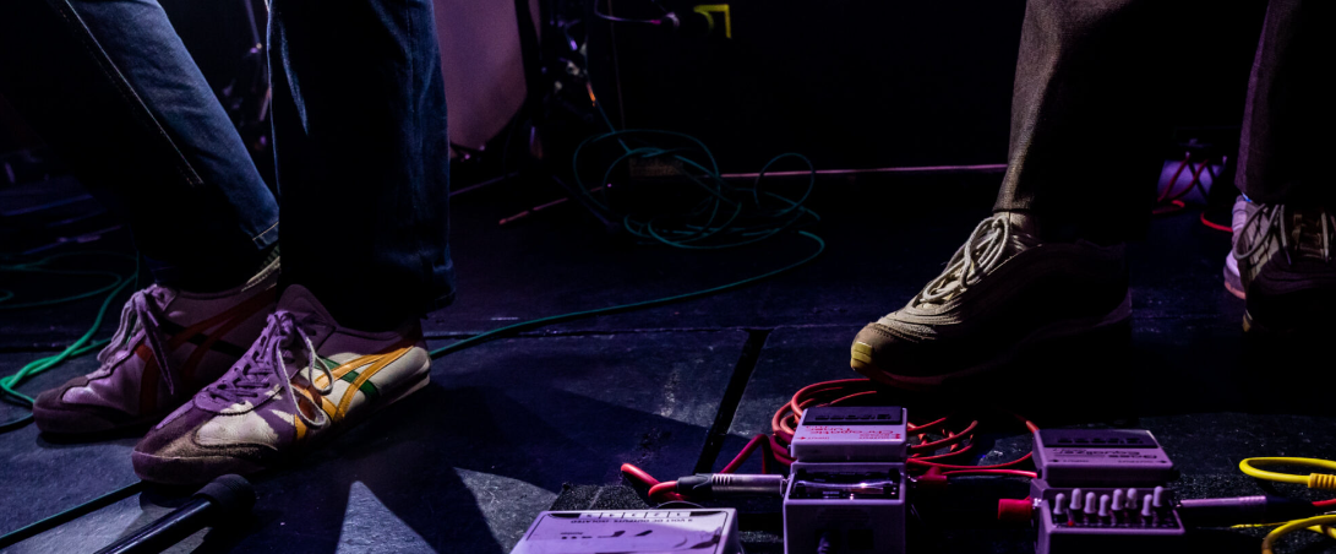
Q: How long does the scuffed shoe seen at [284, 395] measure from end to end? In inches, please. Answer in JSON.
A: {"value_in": 11.5}
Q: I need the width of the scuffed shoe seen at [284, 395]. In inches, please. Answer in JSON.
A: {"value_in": 4.3}
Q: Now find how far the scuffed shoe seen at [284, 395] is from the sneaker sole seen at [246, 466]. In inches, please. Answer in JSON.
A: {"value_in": 2.7}
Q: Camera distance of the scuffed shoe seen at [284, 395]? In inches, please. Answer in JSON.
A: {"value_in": 33.1}
